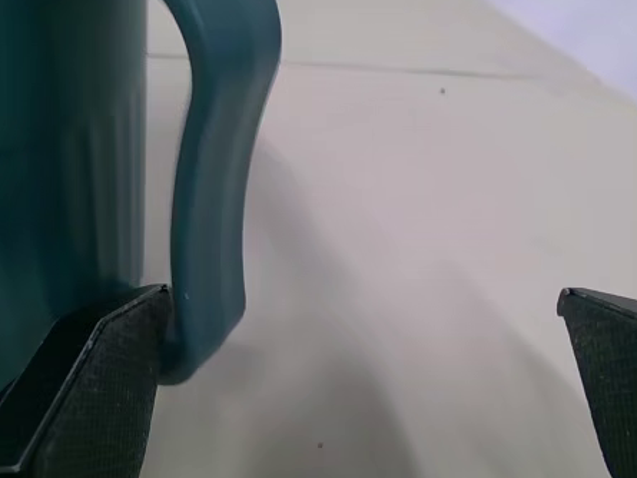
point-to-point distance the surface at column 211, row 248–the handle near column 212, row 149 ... 1.6 centimeters
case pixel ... not found
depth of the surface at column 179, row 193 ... 8.0 centimeters
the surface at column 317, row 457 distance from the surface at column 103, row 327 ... 6.0 centimeters
